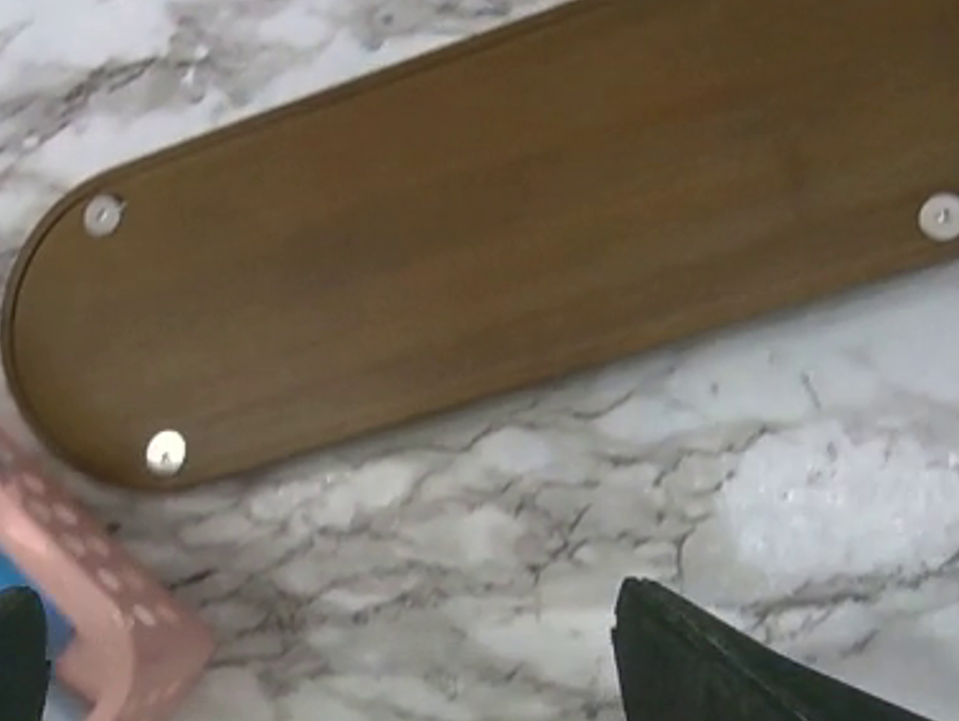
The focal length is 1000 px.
Relative to the hand, does the brown tray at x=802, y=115 fall on the left or right?
The answer is right.
How far ahead of your fingertips is the brown tray, counting only the way the gripper faces?
About 16.0cm, forward only.
